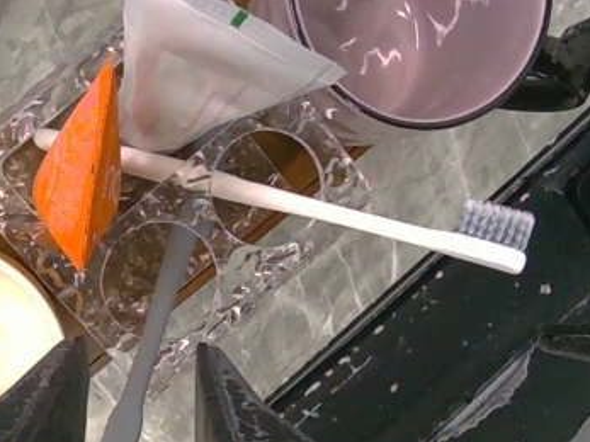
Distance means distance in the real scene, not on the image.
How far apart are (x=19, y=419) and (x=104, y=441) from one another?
0.109m

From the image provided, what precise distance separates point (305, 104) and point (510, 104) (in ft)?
0.336

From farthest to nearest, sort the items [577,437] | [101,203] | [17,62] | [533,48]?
[577,437], [17,62], [533,48], [101,203]

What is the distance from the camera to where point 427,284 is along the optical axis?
1.223 ft

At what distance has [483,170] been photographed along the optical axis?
38.3 cm

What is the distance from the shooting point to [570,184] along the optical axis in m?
0.395

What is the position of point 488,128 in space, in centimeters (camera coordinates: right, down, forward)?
(9.2, -4.4, 38.4)

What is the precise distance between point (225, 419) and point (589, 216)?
13.07 inches

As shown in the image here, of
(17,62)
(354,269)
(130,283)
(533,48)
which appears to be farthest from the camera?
(354,269)

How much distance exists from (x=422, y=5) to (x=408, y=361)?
164mm

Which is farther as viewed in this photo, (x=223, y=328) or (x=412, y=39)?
(x=412, y=39)

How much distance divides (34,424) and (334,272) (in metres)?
0.271

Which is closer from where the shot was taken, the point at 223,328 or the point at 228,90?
the point at 228,90

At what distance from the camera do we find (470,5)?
0.285 m

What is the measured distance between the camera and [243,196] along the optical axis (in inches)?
9.48

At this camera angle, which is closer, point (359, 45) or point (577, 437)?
point (359, 45)

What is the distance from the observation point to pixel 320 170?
0.245 m

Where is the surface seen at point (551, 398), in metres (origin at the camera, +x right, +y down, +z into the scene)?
(0.128, 0.091, 0.392)

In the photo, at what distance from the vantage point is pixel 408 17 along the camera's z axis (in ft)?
1.080

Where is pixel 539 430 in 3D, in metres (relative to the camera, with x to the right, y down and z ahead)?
(0.122, 0.107, 0.389)

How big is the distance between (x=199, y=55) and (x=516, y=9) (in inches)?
5.54

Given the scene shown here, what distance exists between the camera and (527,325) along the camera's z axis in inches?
15.31

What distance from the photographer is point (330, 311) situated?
1.174ft
